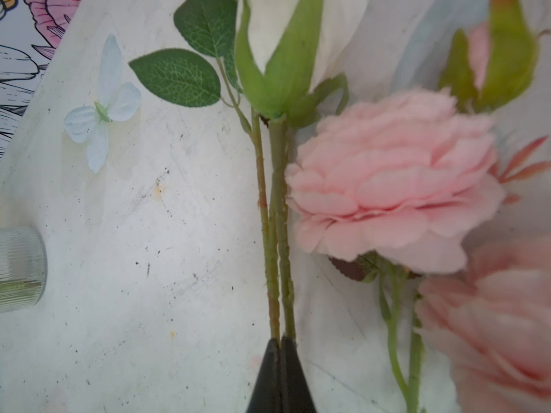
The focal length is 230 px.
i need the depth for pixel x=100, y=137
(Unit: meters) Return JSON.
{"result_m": 0.22}
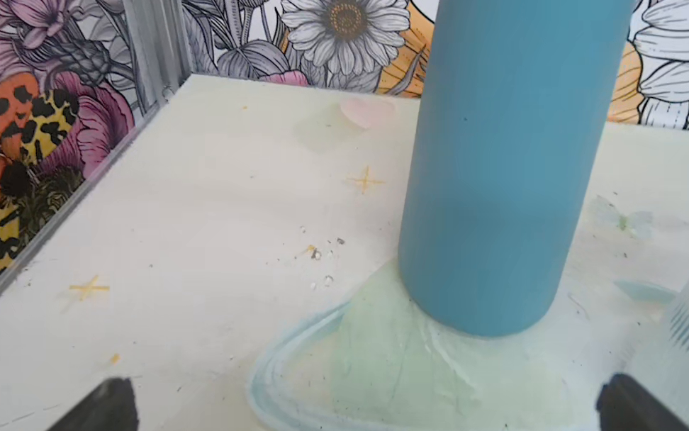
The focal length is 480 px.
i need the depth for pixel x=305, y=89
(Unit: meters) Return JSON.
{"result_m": 0.47}
